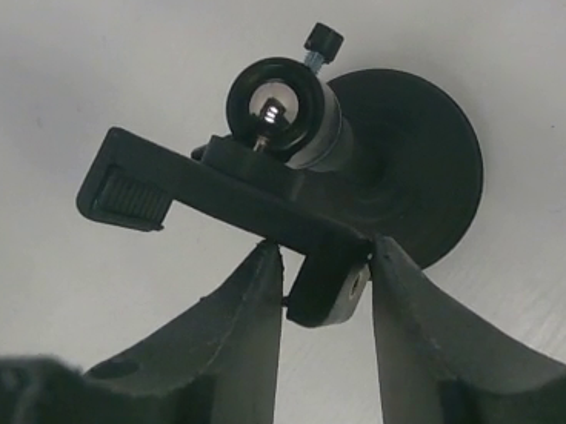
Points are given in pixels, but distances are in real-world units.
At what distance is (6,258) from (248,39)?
0.206 meters

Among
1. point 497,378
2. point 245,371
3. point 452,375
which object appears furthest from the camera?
point 245,371

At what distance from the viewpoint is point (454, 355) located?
0.076 meters

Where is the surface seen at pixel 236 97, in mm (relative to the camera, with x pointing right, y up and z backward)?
(-12, 30, -155)

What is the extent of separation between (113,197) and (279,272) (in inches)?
2.09

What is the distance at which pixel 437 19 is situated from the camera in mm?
315

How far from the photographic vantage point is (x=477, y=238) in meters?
0.304

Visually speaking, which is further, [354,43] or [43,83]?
[43,83]

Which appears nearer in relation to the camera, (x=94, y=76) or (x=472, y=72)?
(x=472, y=72)

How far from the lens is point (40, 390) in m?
0.037

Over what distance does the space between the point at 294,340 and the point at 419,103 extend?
0.473 feet

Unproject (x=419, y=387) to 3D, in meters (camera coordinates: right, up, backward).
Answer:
(0.015, -0.019, -0.065)

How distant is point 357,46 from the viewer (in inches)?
12.94

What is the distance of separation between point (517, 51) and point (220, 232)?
0.626ft

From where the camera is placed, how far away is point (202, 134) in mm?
356

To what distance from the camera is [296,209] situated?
0.456 ft

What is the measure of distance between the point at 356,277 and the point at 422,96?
0.628 feet

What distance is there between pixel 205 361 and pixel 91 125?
32.8 centimetres

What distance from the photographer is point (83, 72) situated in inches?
15.07

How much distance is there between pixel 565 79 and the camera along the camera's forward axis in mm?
294

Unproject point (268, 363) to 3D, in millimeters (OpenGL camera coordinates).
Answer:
(-3, -28, -114)

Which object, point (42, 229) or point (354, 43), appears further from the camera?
point (42, 229)

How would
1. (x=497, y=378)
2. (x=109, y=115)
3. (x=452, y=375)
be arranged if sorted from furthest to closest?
(x=109, y=115) > (x=452, y=375) > (x=497, y=378)
